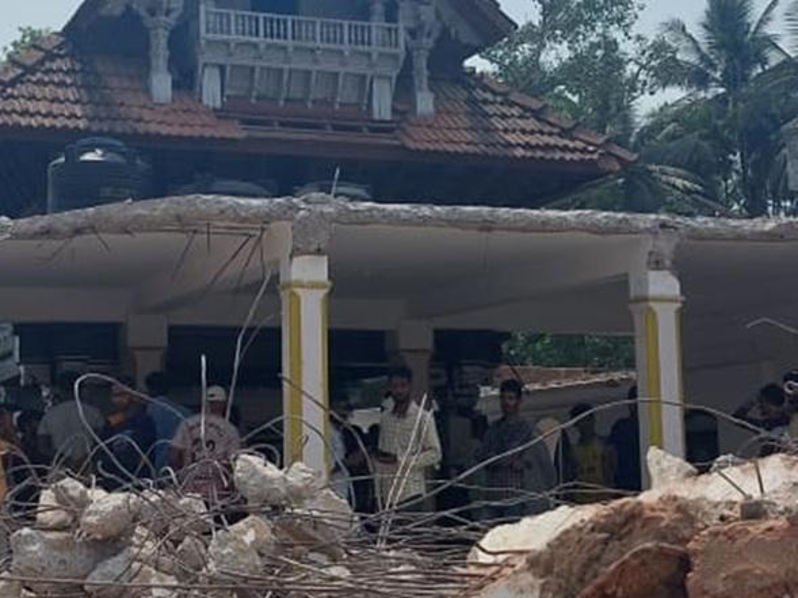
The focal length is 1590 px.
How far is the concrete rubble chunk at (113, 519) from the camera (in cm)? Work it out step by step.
Opposite edges: (80, 516), (137, 516)
True span ≈ 23.4 cm
Span in pixels = 137 - 80 = 57 px
Depth = focal length * true span / span in pixels = 1590 * 23.4 / 57 = 652.7 cm
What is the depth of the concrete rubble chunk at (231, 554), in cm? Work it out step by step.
Opposite edges: (206, 562), (263, 562)
True span ≈ 22.3 cm
Span in pixels = 263 - 206 = 57 px
Depth = focal length * true span / span in pixels = 1590 * 22.3 / 57 = 622.1 cm
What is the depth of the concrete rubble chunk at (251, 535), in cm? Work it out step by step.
Opposite edges: (233, 523), (272, 553)
True span ≈ 19.8 cm
Span in pixels = sqrt((272 - 233)^2 + (553 - 523)^2) = 49 px
Depth = focal length * true span / span in pixels = 1590 * 19.8 / 49 = 642.5 cm
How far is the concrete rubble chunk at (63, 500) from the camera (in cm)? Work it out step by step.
Opposite edges: (38, 501), (90, 501)
True span ≈ 22.5 cm
Span in pixels = 90 - 38 = 52 px
Depth = focal length * true span / span in pixels = 1590 * 22.5 / 52 = 688.0 cm
